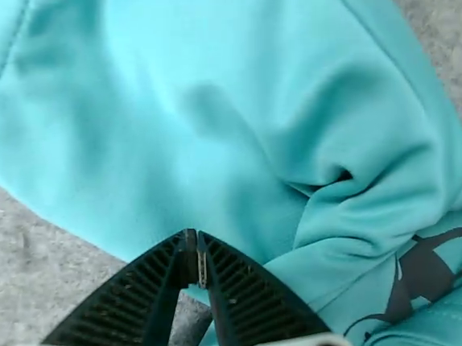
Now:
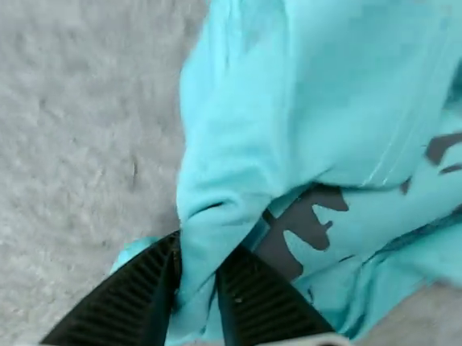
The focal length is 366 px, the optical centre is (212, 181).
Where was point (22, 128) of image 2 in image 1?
out of view
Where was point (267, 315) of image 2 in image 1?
on the gripper
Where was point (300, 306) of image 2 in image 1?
on the gripper
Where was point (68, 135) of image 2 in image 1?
out of view
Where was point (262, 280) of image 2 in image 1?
on the gripper
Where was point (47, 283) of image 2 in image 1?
out of view
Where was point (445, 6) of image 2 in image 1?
out of view
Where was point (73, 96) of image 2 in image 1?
out of view
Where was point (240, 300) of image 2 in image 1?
on the gripper
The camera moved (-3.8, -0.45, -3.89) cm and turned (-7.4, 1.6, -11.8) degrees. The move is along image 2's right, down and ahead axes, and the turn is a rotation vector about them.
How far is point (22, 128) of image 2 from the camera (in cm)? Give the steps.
In image 1: out of view, so can't triangulate
Depth ≈ 16.9 cm
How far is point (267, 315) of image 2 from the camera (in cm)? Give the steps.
In image 1: it moves with the camera, so can't triangulate
Depth ≈ 8.9 cm
